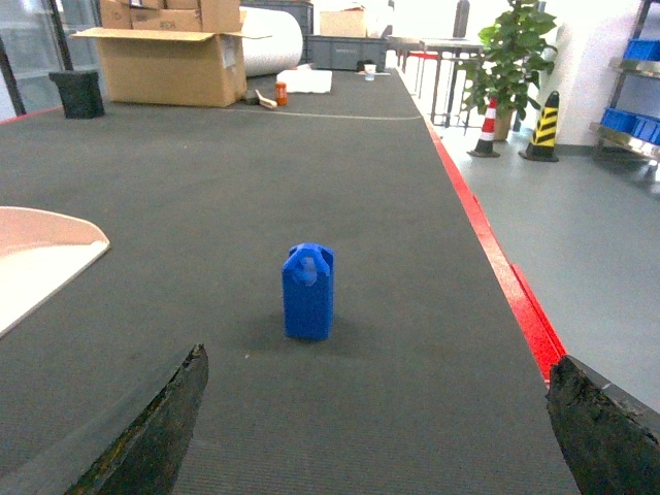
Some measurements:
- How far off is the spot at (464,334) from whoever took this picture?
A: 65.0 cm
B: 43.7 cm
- B: 43.7 cm
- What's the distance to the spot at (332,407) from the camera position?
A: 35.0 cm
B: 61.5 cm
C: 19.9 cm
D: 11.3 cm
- A: 35.0 cm
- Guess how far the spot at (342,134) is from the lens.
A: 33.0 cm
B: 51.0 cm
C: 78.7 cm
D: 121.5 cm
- D: 121.5 cm
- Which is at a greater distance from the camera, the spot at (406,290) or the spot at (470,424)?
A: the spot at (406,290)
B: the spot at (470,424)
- A: the spot at (406,290)
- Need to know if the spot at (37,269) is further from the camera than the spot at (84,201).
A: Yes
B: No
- B: No
